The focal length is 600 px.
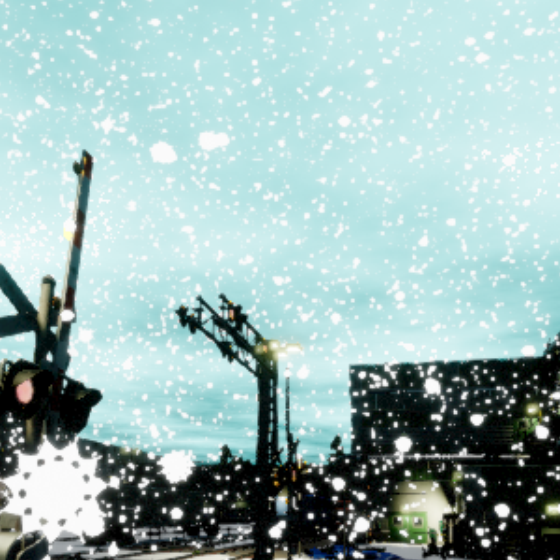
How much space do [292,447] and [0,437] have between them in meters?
57.0

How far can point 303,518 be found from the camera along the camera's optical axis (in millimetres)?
28846

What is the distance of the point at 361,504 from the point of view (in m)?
48.2

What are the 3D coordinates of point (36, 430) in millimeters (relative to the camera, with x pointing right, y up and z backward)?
(-3218, -1997, -7417)

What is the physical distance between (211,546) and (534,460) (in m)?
25.1

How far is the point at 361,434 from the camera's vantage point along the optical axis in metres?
50.4

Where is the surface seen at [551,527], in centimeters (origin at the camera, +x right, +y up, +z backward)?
(1438, -1334, -3129)

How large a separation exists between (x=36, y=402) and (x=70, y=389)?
79 centimetres

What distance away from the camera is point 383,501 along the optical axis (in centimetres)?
4815

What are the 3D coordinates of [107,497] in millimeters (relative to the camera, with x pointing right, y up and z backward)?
(-11029, -13923, -35547)

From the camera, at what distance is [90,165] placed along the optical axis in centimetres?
975

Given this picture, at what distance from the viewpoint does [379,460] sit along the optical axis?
4811 cm

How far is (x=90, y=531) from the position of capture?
405cm

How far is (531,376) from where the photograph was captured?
163ft

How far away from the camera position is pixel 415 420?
50120mm
